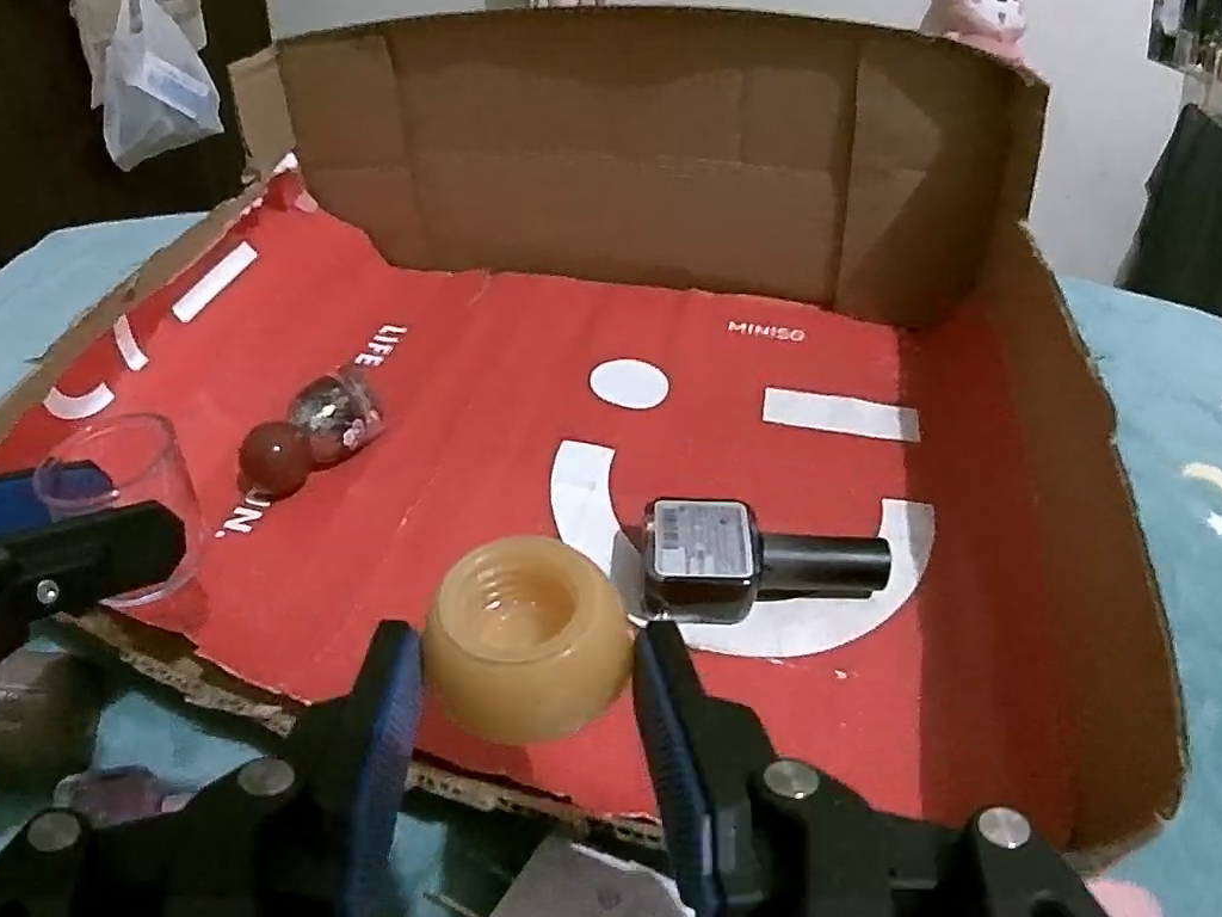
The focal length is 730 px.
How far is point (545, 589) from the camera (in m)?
0.121
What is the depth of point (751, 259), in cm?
32.1
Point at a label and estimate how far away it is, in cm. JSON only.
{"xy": [697, 535], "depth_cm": 20.6}
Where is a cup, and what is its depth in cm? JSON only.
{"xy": [134, 481], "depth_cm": 15.2}
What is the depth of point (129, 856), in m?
0.063
